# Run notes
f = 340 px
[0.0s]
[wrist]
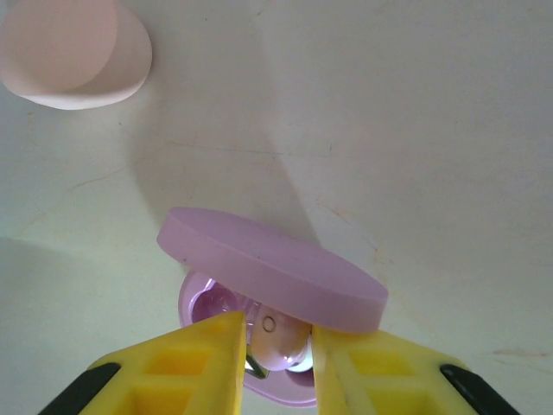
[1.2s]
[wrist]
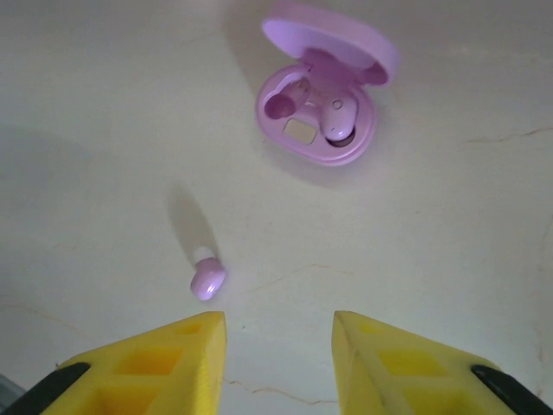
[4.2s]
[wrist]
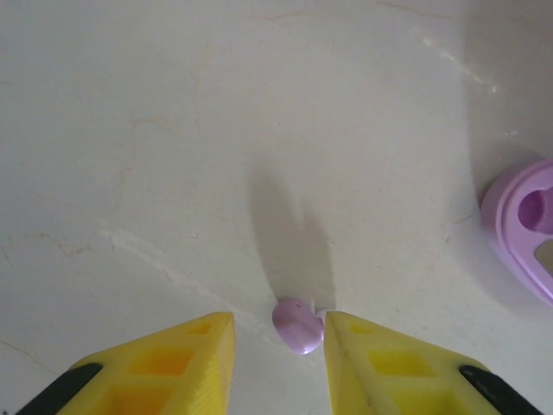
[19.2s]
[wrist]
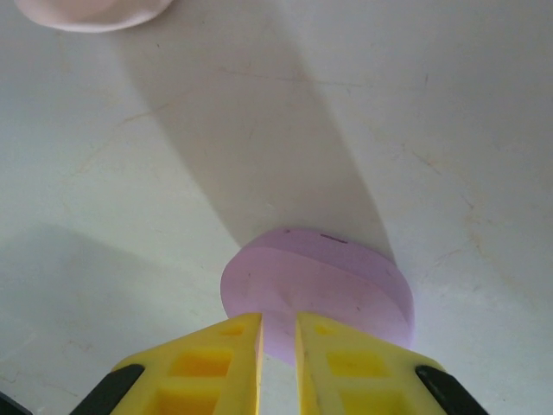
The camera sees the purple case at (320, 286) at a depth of 9.4 centimeters.
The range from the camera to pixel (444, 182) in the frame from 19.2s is 9.4 centimeters.
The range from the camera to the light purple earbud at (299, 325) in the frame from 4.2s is 12.2 centimeters.
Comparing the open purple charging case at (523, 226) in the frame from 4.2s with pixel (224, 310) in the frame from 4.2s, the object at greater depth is pixel (224, 310) in the frame from 4.2s.
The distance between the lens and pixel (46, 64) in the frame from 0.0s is 12.2 centimeters.
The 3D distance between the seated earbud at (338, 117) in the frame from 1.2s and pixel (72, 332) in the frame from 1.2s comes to 21.7 centimeters.
